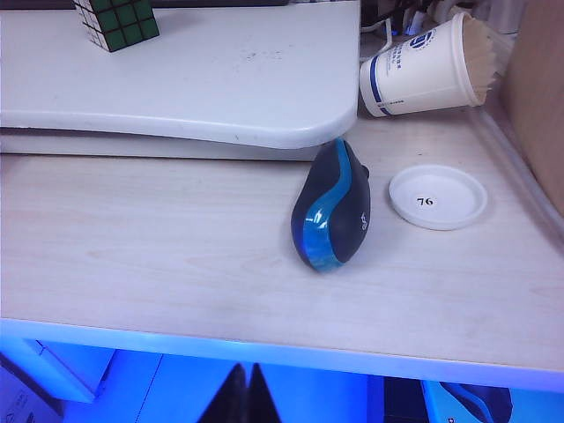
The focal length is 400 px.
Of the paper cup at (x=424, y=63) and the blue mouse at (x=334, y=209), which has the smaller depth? The blue mouse, by the look of it.
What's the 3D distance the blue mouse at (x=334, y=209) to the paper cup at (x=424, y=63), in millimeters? About 171 mm apart.
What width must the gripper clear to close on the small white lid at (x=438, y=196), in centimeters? 7.0 cm
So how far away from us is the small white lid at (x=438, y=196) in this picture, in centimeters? Somewhere near 30.5 cm.
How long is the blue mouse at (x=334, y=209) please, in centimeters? Around 8.1 cm long.
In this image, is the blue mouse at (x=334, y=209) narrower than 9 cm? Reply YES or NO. YES
